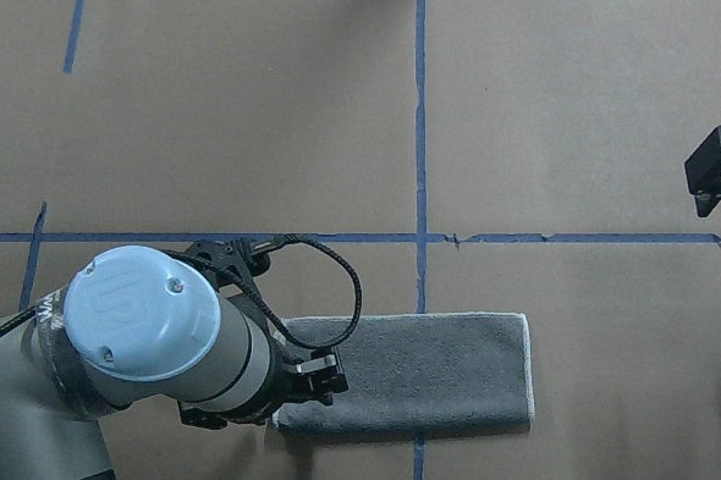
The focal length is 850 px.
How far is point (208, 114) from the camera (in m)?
0.945
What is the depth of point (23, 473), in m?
0.502
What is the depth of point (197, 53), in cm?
97.9
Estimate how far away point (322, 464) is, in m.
0.813
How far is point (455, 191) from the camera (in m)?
0.921
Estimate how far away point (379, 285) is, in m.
0.883
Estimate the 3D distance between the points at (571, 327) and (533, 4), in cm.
41.2
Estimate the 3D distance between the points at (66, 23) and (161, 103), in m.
0.162
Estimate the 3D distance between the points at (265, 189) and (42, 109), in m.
0.269
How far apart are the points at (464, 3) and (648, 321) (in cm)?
44.7
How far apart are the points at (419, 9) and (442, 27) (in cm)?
4.0
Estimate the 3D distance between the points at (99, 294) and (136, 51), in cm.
60.2
